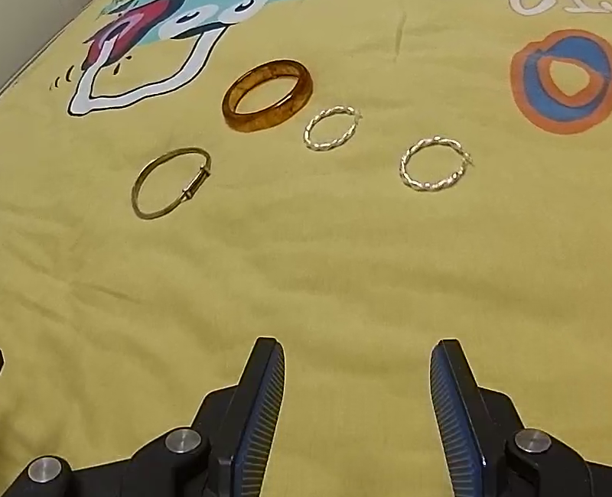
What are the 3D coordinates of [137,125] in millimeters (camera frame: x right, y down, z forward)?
(-161, -114, 414)

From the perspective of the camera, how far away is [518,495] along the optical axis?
66 millimetres

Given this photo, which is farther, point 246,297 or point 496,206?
point 246,297

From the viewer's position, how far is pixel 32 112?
598mm

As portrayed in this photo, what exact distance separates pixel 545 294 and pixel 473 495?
0.487 ft

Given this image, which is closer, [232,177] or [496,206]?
[496,206]

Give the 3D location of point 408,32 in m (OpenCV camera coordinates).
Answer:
(0.082, -0.179, 0.355)

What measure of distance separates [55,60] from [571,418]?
0.912m

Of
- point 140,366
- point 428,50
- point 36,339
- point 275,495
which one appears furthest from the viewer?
point 428,50

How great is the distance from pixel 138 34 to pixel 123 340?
1.619ft

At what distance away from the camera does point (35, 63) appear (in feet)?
2.732

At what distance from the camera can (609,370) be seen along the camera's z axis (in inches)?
6.38

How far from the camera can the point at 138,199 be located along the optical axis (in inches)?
13.51

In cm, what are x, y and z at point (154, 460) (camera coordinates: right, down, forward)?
(-2.7, 3.7, 7.4)

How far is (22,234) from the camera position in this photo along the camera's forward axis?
0.380 m

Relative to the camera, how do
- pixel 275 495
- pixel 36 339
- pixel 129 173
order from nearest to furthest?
pixel 275 495, pixel 36 339, pixel 129 173

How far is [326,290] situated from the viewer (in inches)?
9.26

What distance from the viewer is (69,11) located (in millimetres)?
1309

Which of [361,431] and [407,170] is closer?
[361,431]

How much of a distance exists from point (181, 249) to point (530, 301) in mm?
206

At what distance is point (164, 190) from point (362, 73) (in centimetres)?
17.2

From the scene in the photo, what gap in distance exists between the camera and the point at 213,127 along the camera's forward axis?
14.33 inches

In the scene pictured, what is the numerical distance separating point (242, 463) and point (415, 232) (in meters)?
0.180
